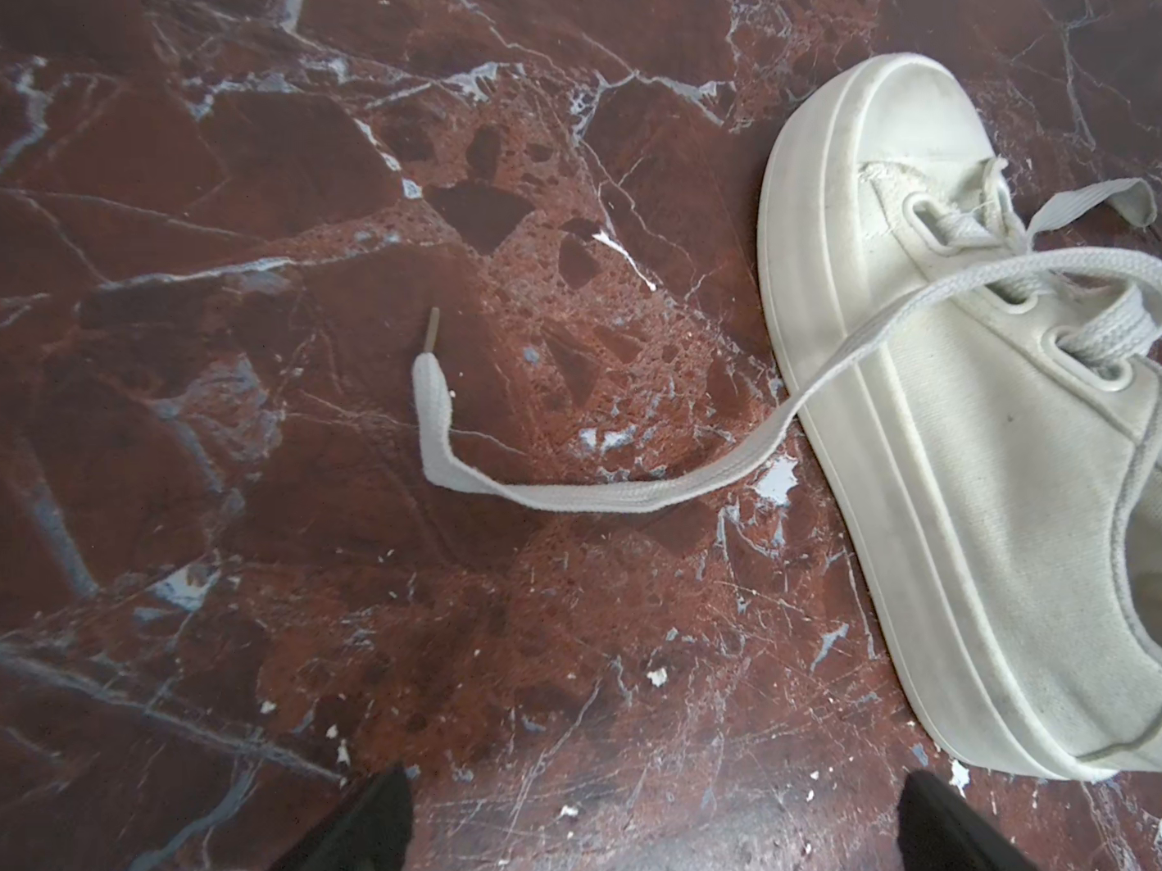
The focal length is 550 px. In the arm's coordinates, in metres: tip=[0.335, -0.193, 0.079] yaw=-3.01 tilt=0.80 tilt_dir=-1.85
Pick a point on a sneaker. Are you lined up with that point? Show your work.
Sneaker: pixel (1083, 653)
Where the gripper would land, going straight down: (554, 744)
Error right in the image ≈ 0.132 m
Error up in the image ≈ 0.022 m
Image right, in the arm's axes = (cos(yaw), sin(yaw)) = (cos(-3.01), sin(-3.01)) = (-0.991, -0.131)
Image up, in the arm's axes = (-sin(yaw), cos(yaw)) = (0.131, -0.991)
Move = error right × image right + error up × image up = 0.132 × (-0.991, -0.131) + 0.022 × (0.131, -0.991) = (-0.128, -0.039) m
Target = tip + move = (0.335, -0.193) + (-0.128, -0.039) = (0.207, -0.232) m
Distance to move = √((-0.128)² + (-0.039)²) = 0.134 m
Lined up (within 0.02 m)? 0.134 ≥ 0.02, so no
